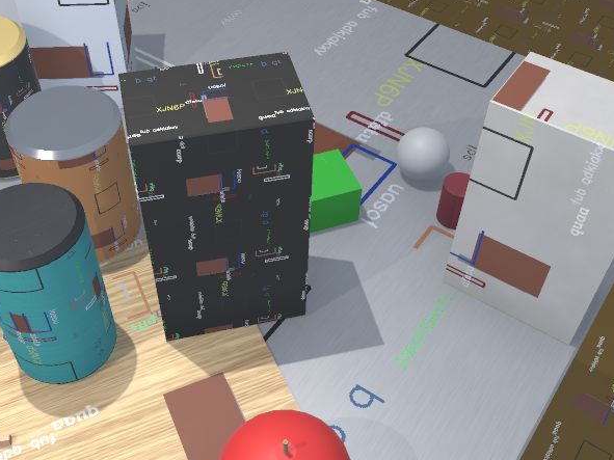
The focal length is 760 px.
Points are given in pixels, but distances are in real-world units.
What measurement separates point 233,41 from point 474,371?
412 mm

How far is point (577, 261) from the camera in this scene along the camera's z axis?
1.541 ft

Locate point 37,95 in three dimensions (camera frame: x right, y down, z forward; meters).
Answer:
(-0.180, -0.090, 0.507)

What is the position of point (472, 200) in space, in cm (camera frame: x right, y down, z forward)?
(10.5, -1.9, 48.8)

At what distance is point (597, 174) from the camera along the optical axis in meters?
0.422

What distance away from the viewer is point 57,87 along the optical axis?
0.513 metres

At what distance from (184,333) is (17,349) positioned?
0.346ft

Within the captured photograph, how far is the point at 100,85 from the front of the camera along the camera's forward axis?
0.653m

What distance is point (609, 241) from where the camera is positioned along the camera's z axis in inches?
17.58

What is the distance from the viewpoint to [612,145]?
16.09 inches

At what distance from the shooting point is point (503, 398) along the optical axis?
19.40 inches

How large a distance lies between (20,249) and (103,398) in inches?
4.97

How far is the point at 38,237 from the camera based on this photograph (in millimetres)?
408

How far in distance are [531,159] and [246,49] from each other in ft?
1.236
